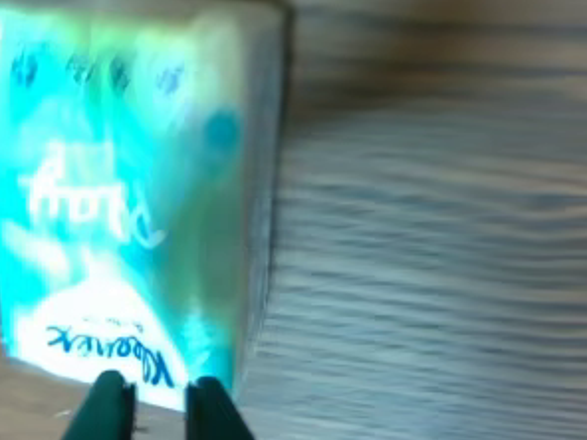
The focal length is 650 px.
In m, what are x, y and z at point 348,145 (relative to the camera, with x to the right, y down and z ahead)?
(0.010, -0.014, 0.123)

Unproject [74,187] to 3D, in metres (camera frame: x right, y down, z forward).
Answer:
(-0.034, -0.005, 0.097)

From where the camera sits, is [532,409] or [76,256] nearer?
[76,256]

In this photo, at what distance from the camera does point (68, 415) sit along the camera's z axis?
16.8 centimetres

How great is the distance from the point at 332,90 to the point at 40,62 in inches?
2.07

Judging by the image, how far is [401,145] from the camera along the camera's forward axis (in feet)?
0.400

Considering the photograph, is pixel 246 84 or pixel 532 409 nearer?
pixel 246 84

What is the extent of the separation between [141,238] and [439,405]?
0.081 m

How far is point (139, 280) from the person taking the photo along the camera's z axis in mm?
103

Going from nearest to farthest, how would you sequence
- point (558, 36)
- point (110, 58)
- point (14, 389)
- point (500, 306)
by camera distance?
point (110, 58) → point (558, 36) → point (500, 306) → point (14, 389)

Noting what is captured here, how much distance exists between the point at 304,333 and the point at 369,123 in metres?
0.050

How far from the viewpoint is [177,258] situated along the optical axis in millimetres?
103

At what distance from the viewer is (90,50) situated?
8.9cm

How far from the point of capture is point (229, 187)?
0.103 meters

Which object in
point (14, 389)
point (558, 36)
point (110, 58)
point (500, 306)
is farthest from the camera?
point (14, 389)

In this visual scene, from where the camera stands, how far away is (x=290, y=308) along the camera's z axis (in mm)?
142

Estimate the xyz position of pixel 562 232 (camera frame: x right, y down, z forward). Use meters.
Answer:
(0.047, 0.002, 0.126)

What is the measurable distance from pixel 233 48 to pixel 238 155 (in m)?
0.018

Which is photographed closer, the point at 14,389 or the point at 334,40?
the point at 334,40

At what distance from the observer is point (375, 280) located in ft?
0.446

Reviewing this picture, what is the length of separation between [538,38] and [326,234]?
5.1 centimetres

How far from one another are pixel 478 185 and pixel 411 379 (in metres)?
0.047

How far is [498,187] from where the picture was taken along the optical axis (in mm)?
123
